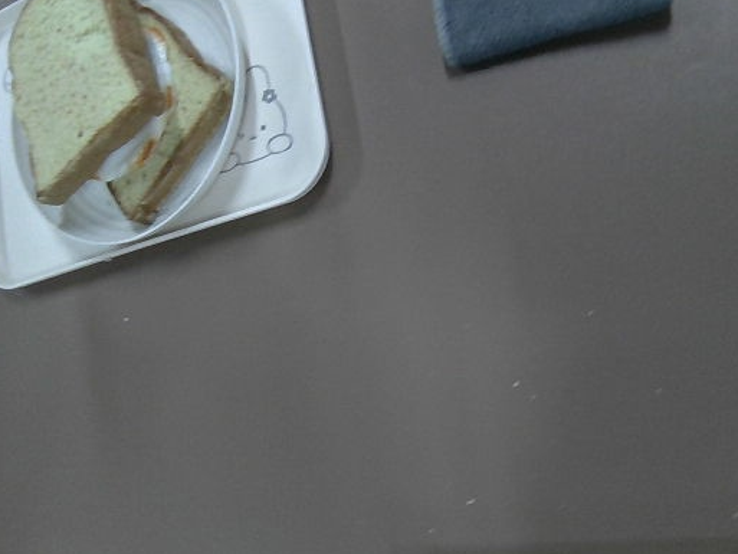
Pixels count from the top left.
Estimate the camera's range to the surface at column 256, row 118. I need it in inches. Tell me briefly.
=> 17.1 inches.
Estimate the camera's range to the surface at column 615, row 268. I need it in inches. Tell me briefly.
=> 13.4 inches.
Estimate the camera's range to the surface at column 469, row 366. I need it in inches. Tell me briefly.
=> 14.6 inches.
